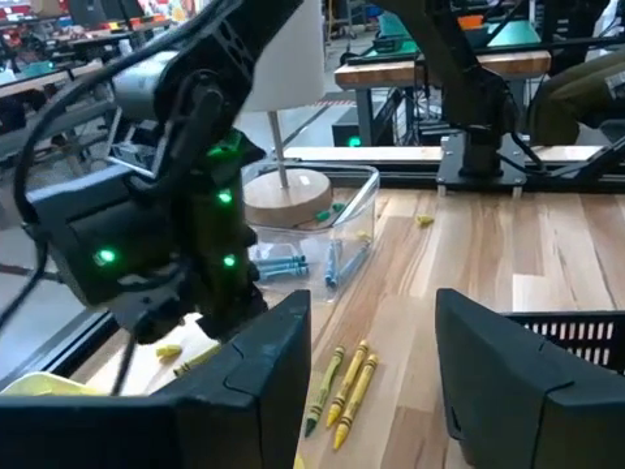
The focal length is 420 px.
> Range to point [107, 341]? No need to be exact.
Close to 47cm.
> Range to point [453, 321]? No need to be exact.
Close to 9cm.
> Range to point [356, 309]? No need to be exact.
Close to 45cm.
